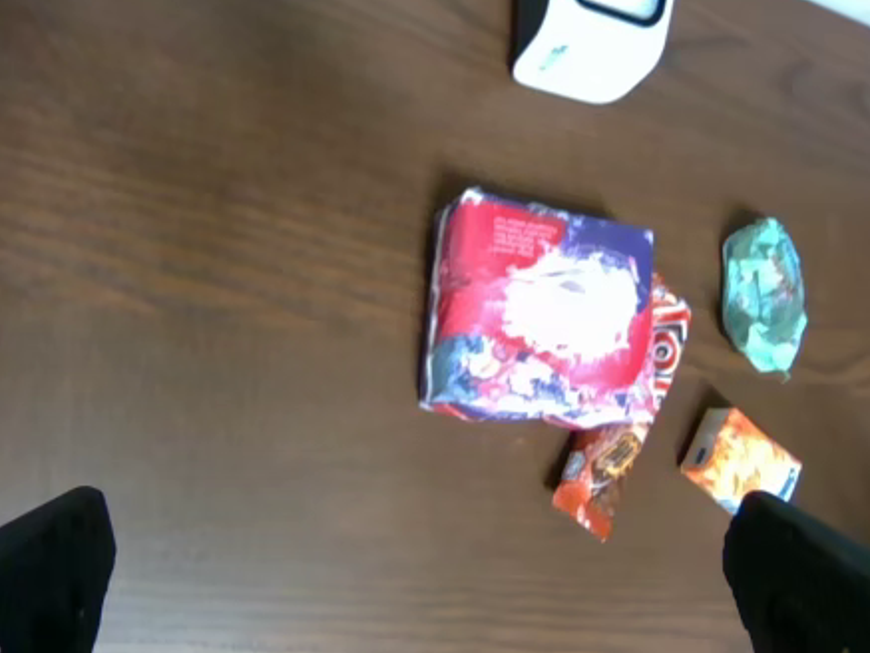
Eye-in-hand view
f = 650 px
**Give the 3D distance separating the red snack packet located at (606, 446) and the teal packet located at (765, 317).**
15.6 centimeters

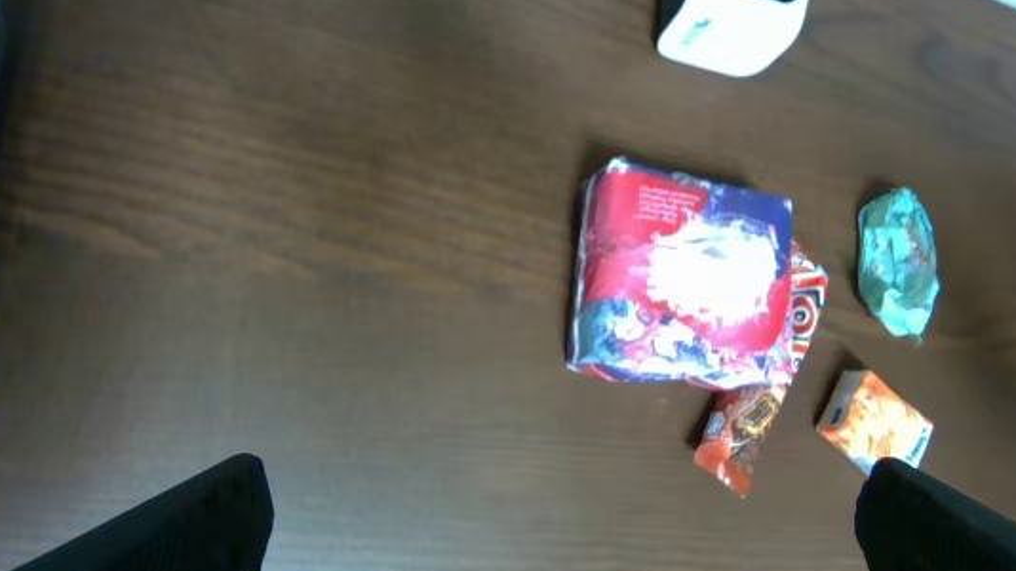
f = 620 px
**Give the 3D distance separating the red snack packet located at (748, 406) and the teal packet located at (900, 284).**
15.5 centimeters

